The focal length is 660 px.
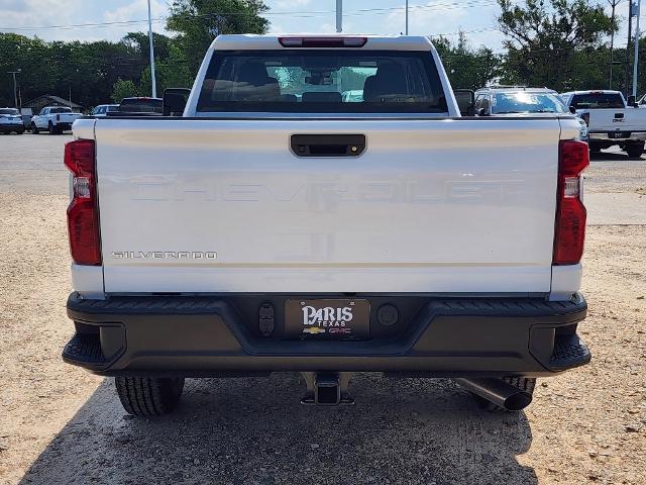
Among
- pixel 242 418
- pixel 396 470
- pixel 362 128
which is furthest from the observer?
pixel 242 418

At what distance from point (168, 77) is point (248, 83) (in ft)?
185

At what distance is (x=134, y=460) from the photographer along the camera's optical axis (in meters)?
3.33

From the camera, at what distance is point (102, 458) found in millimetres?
3346

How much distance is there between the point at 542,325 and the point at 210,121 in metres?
1.61

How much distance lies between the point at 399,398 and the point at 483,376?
4.16 ft

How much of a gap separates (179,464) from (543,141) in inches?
89.9

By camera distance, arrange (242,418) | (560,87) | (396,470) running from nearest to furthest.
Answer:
(396,470)
(242,418)
(560,87)

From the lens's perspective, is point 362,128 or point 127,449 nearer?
point 362,128

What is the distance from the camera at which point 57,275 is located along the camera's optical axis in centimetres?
713

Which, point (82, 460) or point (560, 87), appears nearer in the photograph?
point (82, 460)

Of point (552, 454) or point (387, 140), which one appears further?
point (552, 454)

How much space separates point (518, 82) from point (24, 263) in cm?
4840

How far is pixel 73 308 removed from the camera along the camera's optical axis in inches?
110

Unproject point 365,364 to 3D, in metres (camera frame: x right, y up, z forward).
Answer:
(0.18, -0.51, 2.78)

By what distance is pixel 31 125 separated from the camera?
47062 mm

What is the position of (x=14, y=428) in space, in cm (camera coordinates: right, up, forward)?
(-172, -104, 369)

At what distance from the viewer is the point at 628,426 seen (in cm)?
364

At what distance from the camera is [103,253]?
9.17 feet

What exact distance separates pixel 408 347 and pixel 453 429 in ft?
3.62

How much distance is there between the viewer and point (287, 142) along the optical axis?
2730 millimetres

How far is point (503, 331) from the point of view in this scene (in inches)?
108

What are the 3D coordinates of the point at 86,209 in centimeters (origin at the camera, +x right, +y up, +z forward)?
(-99, 14, 277)
